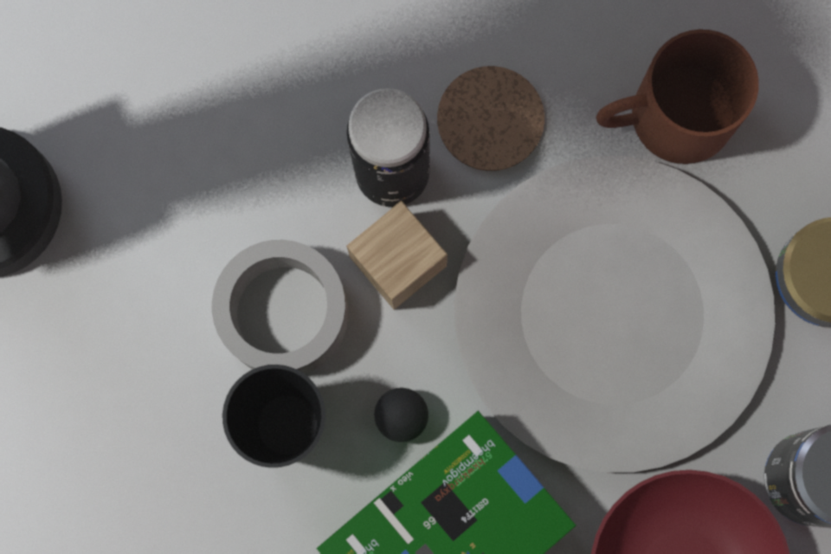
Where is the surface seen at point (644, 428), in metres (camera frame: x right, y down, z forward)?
(0.180, 0.119, 1.164)

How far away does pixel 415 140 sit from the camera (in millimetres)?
1063

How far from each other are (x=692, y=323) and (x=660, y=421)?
85 millimetres

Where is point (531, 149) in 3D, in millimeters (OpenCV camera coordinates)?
(95, -104, 1208)

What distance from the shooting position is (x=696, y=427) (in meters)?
1.16

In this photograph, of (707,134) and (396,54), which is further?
(396,54)

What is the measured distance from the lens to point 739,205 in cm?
120.3

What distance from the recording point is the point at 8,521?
1.17 metres

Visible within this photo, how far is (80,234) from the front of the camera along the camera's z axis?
1205 mm

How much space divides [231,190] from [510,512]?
1.143 ft

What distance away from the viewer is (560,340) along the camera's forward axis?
1182 mm

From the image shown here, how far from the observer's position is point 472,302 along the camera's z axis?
1.18 meters

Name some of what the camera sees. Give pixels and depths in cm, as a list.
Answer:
- coaster (491, 118): 121.3 cm
- plate (614, 313): 118.5 cm

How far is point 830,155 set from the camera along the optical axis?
1209mm

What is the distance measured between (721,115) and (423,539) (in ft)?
1.39

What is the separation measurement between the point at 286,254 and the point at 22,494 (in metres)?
0.28

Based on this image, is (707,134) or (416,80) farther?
(416,80)
